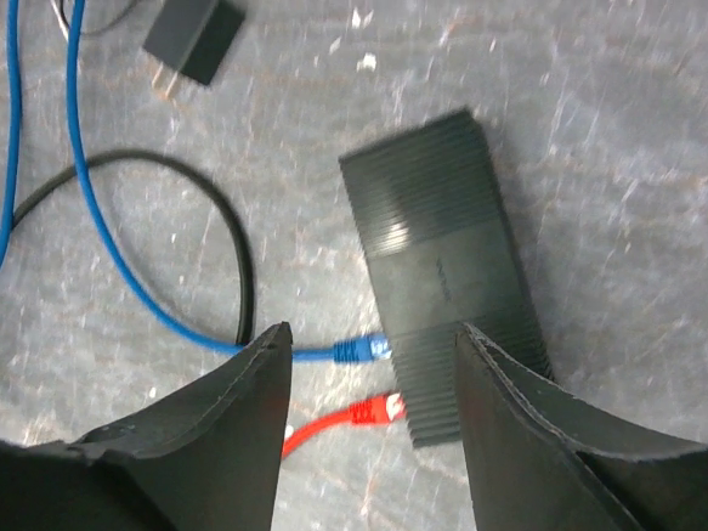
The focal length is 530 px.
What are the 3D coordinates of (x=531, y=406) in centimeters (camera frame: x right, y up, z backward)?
(2.9, -2.3, -8.5)

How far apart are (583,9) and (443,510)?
9.60 inches

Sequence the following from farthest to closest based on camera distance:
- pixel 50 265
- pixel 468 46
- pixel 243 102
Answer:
pixel 50 265 → pixel 243 102 → pixel 468 46

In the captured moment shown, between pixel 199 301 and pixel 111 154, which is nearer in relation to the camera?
pixel 199 301

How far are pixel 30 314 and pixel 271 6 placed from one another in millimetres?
266

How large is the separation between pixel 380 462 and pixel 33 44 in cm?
36.9

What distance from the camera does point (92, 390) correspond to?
0.349 m

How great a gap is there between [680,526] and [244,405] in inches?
2.75

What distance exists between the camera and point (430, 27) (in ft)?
0.856

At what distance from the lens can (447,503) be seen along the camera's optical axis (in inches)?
9.91

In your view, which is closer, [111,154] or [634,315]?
[634,315]

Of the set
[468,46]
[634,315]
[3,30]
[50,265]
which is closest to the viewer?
[634,315]

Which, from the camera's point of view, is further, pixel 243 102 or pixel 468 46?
pixel 243 102

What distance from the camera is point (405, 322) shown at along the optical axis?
0.235 m

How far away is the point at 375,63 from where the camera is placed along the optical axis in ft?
0.895

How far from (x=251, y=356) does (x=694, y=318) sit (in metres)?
0.191

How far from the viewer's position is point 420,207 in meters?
0.232

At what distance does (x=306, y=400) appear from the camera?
0.934 ft

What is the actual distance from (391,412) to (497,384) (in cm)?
16.7

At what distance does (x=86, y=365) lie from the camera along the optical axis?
0.352 metres

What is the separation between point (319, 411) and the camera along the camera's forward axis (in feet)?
0.922

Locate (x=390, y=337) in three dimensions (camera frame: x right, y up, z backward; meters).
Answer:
(0.017, -0.033, -0.238)

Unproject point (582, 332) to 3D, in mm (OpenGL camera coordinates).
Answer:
(102, -30, -229)
